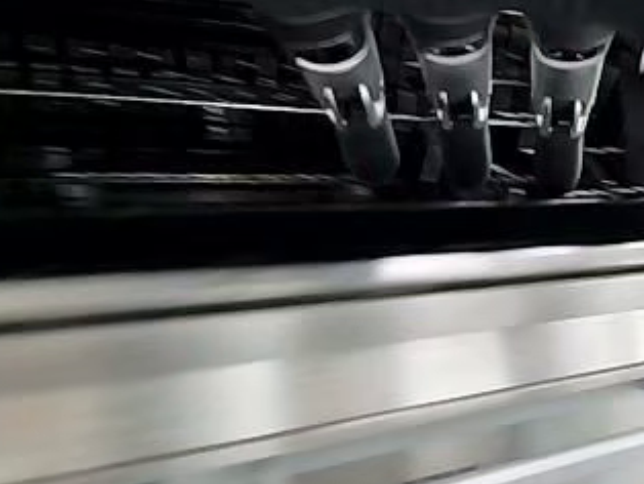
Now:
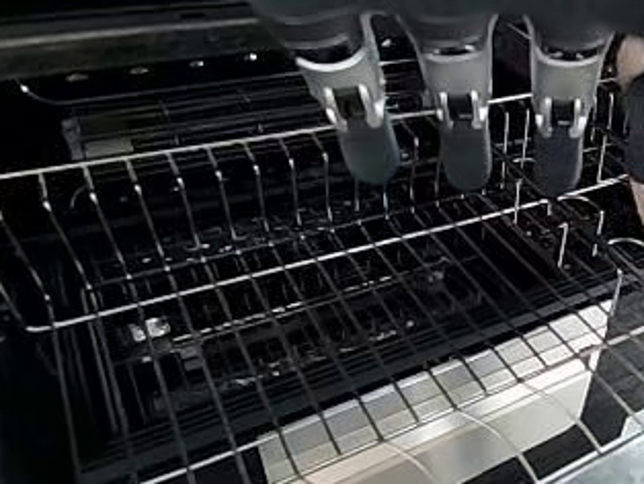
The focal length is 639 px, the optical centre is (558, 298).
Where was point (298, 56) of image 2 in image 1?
on the gripper
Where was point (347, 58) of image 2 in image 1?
on the gripper
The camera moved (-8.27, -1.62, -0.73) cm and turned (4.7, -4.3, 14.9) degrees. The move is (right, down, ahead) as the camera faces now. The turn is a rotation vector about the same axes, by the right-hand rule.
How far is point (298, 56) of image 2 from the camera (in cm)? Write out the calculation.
Match in image 1: it moves with the camera, so can't triangulate
Depth: about 13.2 cm
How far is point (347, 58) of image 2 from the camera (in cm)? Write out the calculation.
Match in image 1: it moves with the camera, so can't triangulate
Depth: about 13.7 cm
